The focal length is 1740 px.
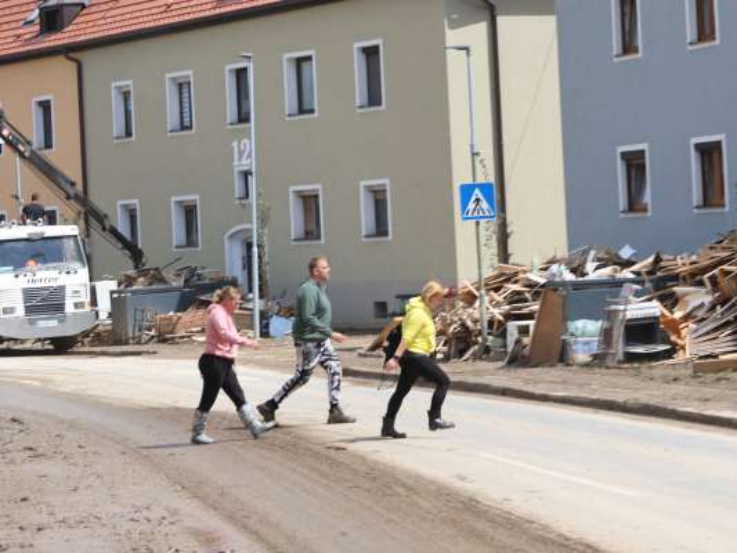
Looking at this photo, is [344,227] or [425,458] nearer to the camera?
[425,458]

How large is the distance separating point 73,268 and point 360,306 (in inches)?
303

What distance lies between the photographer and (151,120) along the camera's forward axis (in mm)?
48531

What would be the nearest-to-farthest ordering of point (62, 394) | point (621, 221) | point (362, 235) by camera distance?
point (62, 394), point (621, 221), point (362, 235)

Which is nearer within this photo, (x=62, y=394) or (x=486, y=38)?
(x=62, y=394)

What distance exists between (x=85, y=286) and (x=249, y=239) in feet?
28.2

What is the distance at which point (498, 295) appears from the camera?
30.6 metres

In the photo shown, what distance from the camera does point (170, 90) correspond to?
158 ft

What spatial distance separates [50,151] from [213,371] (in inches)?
1416

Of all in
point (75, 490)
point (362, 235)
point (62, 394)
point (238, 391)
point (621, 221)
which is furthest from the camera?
point (362, 235)

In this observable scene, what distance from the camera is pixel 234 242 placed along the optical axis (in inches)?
1834

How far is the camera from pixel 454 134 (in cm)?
4043

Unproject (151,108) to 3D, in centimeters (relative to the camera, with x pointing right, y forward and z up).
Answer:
(-606, 4841, 469)

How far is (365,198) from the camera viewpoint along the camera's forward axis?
42.8 meters

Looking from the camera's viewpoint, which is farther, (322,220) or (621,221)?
(322,220)

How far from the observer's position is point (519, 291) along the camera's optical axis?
99.6 ft

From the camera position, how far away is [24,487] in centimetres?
1424

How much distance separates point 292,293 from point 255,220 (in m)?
6.90

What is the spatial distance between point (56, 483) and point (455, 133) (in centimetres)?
2690

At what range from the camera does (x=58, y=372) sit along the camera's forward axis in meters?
30.4

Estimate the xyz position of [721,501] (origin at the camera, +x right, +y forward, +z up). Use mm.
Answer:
(2478, 12270, -1580)

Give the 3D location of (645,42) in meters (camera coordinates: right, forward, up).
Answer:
(5.64, 35.57, 4.78)

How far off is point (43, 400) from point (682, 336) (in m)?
9.34
